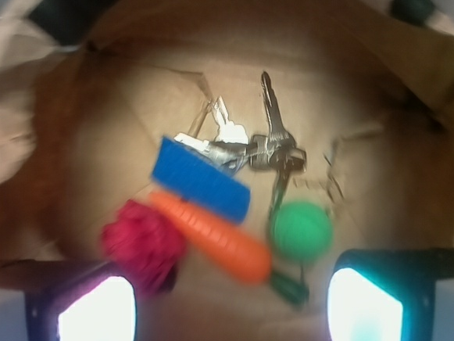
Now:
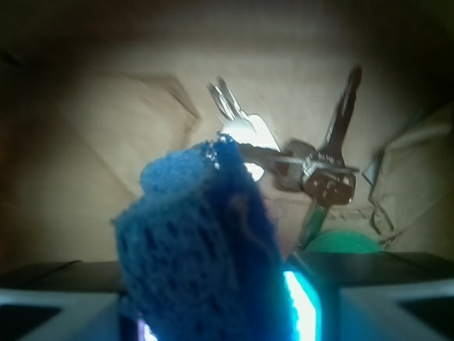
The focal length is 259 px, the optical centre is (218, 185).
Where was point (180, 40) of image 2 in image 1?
[208, 50]
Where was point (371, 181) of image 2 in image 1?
[330, 162]
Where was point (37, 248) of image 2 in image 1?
[83, 182]
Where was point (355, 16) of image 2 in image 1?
[327, 46]
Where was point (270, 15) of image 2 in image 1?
[271, 40]
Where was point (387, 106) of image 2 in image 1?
[346, 111]
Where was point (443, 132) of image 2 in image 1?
[380, 129]
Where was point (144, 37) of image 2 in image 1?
[184, 45]
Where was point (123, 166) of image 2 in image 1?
[157, 131]
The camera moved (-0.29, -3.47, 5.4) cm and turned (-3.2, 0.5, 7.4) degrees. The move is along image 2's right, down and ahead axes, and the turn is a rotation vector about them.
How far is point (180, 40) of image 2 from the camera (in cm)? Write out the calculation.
Same point in image 1: (208, 50)
Lens distortion: small
Corrected for the turn = (208, 50) rotated by (3.2, -0.5, -7.4) degrees = (187, 34)
Parallax in x = 187 - 180 = 7 px, too small to triangulate
Depth by eye ≈ 12.5 cm
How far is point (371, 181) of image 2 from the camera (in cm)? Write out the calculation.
Same point in image 1: (330, 162)
Lens distortion: small
Corrected for the turn = (330, 162) rotated by (3.2, -0.5, -7.4) degrees = (323, 133)
Parallax in x = 323 - 371 = -48 px
Pixels from centre = 323 - 218 = 105 px
Depth = (focal length * move right - pixels from centre * move ahead) / parallax = (259 * (-0.29) - 105 * 5.4) / (-48) = (-75.11 - 567) / (-48) = -642.11 / (-48) = 13.4 cm
